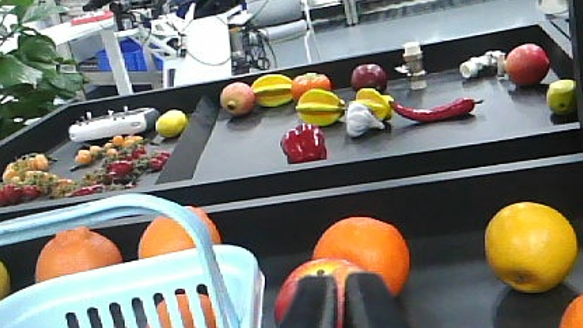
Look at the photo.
i wonder if the red apple at pixel <526, 60> is wider than 0.1 ft
Yes or no?
Yes.

